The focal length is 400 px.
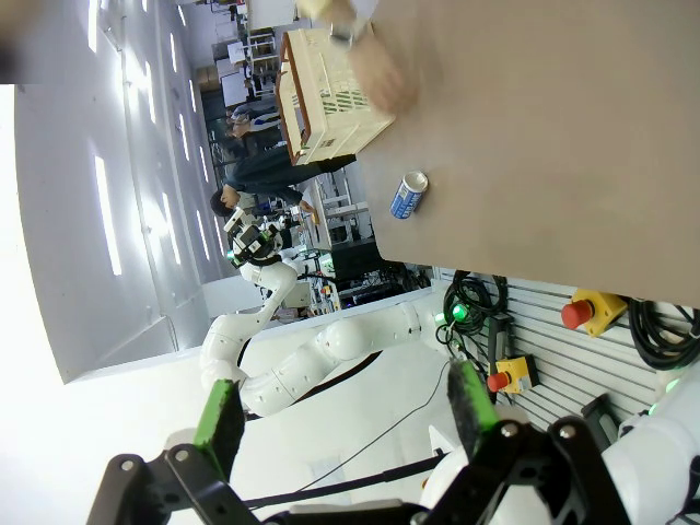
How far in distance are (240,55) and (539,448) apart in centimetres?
674.9

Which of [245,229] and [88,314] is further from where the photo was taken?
[88,314]

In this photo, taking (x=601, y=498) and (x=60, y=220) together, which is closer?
(x=601, y=498)

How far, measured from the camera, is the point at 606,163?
1.106ft

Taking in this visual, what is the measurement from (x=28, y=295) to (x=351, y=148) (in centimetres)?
208.5

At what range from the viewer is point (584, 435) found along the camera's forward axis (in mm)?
89

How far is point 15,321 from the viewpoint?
176.0cm

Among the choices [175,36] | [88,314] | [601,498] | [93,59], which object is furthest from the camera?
[175,36]

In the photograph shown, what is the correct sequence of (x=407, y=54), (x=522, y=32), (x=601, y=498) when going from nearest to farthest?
(x=601, y=498), (x=522, y=32), (x=407, y=54)

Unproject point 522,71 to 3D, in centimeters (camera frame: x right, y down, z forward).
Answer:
(21.6, -25.0, 41.4)

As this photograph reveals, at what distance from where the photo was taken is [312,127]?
781 mm

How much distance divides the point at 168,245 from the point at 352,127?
4480 mm

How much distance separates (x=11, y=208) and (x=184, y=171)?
395.9 cm

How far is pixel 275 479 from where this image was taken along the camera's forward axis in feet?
6.12

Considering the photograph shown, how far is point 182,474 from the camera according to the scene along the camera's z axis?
3.53 inches

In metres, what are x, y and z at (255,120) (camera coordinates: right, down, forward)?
(-1.489, -2.388, 5.803)

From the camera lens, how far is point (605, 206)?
35.6 centimetres

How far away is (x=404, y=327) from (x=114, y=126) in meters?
3.98

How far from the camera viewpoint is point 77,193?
256.2cm

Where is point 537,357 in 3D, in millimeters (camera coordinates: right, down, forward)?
(404, 184, 764)

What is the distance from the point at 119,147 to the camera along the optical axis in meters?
3.60

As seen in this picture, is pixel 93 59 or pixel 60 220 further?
pixel 93 59

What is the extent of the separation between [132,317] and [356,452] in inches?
99.59
